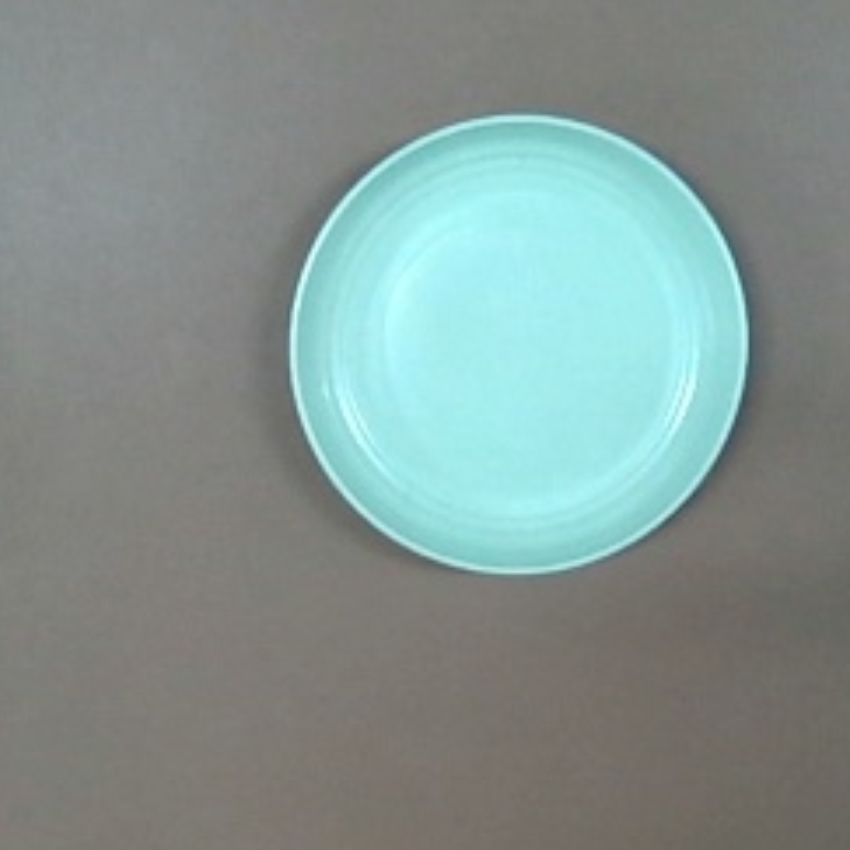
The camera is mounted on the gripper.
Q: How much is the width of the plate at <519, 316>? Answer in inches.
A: 7.8in.
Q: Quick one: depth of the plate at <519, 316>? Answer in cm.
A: 60.6cm.
